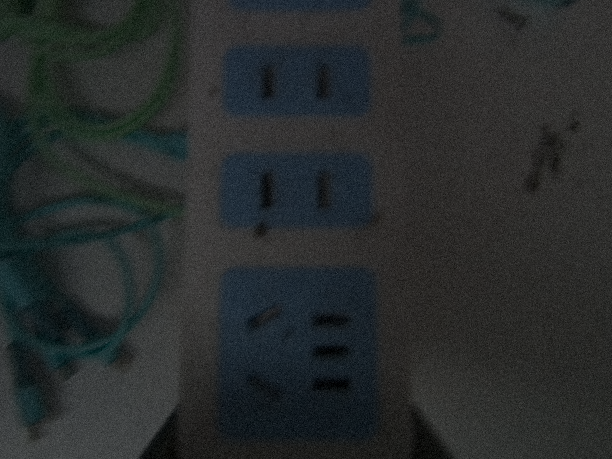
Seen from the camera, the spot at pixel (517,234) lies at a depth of 21.8 centimetres.
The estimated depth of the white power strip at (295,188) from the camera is 7.6 centimetres.
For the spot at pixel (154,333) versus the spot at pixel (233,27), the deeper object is the spot at pixel (154,333).
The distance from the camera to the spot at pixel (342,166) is 7.7 centimetres.
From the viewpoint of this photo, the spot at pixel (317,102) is 7.8 centimetres away.
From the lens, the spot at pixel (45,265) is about 15.3 centimetres away.
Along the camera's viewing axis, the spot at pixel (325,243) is 7.6 centimetres out.
